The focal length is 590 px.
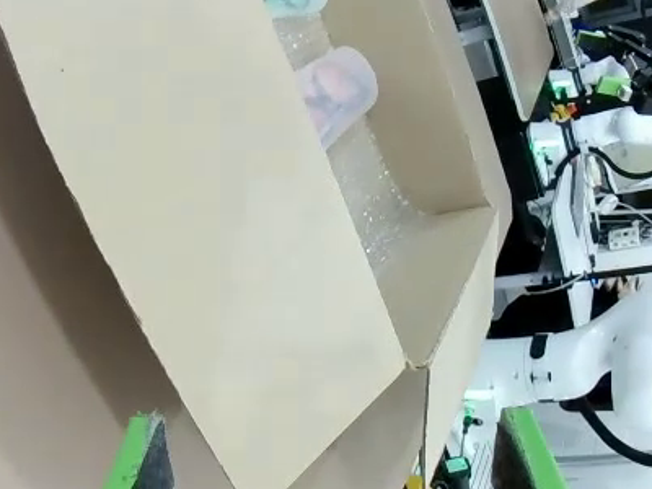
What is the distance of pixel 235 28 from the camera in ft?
0.84

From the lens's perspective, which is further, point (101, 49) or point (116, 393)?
point (116, 393)

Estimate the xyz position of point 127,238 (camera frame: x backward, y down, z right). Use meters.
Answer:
(-0.221, -0.002, -0.077)

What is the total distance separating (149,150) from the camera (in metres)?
0.23

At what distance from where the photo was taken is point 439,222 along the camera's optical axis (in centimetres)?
53.8

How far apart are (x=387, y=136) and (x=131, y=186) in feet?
1.19

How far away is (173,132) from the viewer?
0.773 ft

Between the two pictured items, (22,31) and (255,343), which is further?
(255,343)

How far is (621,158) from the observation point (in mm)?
1851

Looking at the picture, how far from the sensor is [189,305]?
240mm

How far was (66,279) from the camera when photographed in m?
0.27

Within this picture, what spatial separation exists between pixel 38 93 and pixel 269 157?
0.11m

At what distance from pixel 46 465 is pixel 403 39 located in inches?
17.13

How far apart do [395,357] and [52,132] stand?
0.22 m

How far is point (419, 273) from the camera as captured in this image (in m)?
0.46

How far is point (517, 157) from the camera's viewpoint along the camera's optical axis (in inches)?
79.14

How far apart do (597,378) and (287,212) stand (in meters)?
0.80

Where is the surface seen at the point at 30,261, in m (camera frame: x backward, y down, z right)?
(-0.253, 0.007, -0.138)

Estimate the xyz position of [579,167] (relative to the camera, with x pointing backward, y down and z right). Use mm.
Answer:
(-2314, -330, 1061)

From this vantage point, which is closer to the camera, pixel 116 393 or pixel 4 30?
pixel 4 30

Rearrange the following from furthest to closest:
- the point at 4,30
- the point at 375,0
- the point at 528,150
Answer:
1. the point at 528,150
2. the point at 375,0
3. the point at 4,30

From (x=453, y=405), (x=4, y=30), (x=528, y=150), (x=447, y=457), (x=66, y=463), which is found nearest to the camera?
(x=4, y=30)

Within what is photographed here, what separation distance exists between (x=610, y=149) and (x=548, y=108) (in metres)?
0.44
